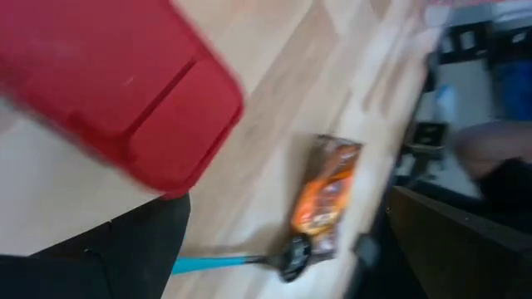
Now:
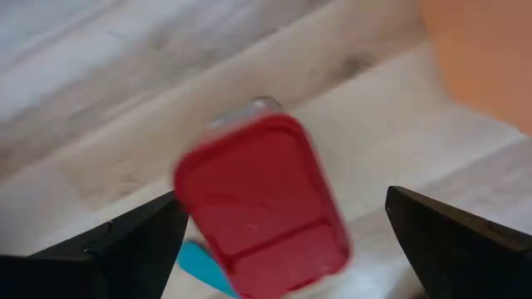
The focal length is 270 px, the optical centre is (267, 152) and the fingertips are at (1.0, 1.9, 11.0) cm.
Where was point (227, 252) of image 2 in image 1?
[117, 131]
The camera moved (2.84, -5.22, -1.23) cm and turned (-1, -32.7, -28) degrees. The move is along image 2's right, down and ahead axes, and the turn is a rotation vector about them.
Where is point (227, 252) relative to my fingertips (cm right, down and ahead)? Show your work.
Same point in image 1: (117, 131)
Lens distortion: small
With the camera's turn undone = (117, 131) rotated by (1, 32.7, 28) degrees = (303, 103)
Disparity in y = 103 - 252 = -149 px
Pixels from centre = 103 - 152 = -49 px
Depth = (focal length * move down - pixels from centre * move ahead) / disparity = (270 * (-5.22) - (-49) * (-1.23)) / (-149) = (-1409.4 - 60.27) / (-149) = -1469.67 / (-149) = 9.9 cm
Right of the camera = (x - centre x) * depth / focal length = (227 - 267) * 9.9 / 270 = -1.5 cm
Down from the camera = (y - centre y) * depth / focal length = (252 - 152) * 9.9 / 270 = 3.7 cm
Offset = (right, down, depth) - fingertips = (-1.5, 3.7, 9.9) - (1.0, 1.9, 11.0) = (-2.5, 1.8, -1.1) cm
Between the fingers? maybe
